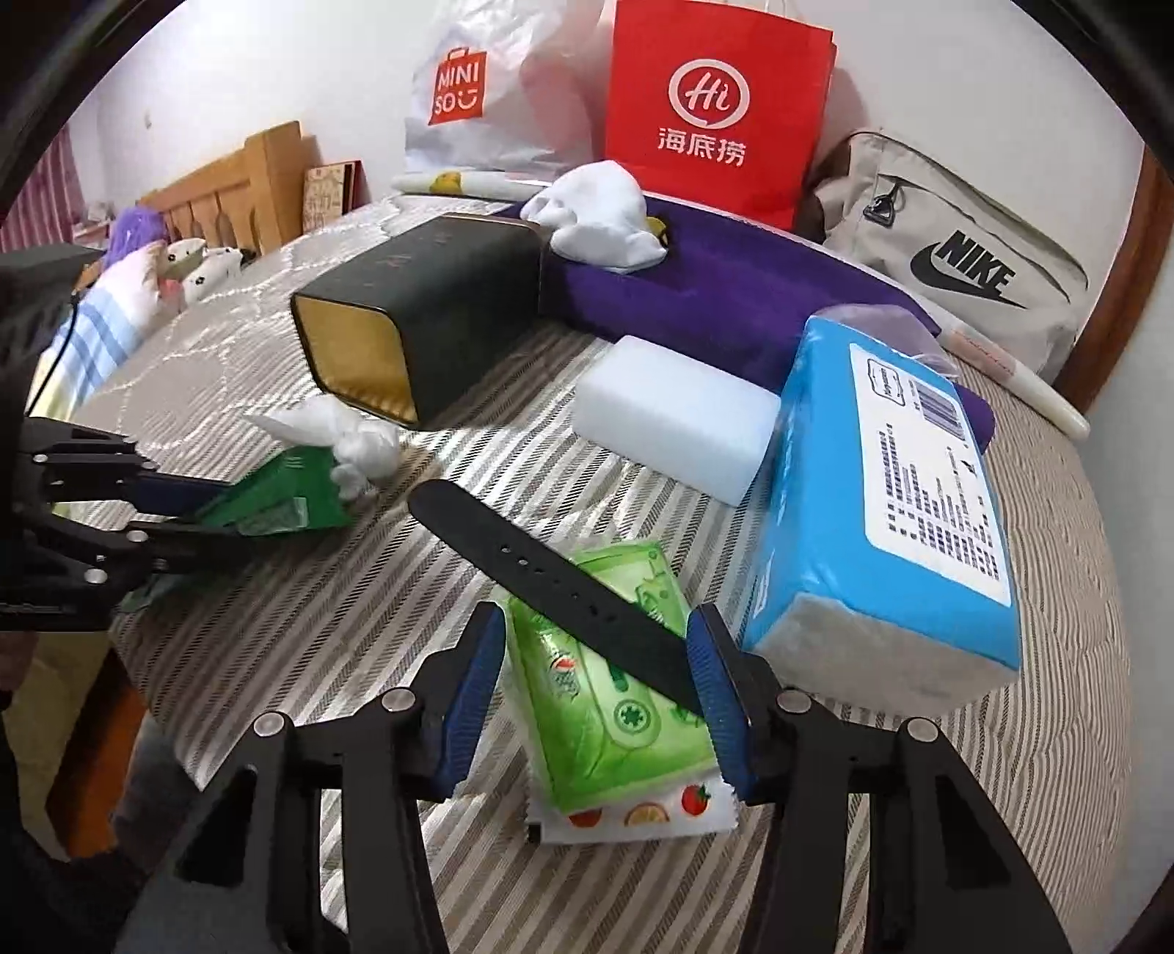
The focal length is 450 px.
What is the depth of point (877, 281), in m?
0.312
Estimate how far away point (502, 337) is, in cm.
22.2
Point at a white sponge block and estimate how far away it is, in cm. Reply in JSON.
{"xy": [654, 405], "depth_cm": 17.4}
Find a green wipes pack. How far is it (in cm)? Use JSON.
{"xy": [605, 737], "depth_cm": 10.1}
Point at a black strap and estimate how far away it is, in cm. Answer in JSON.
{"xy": [499, 548], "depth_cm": 12.9}
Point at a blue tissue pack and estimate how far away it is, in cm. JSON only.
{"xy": [882, 601], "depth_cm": 9.3}
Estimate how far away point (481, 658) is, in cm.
9.4
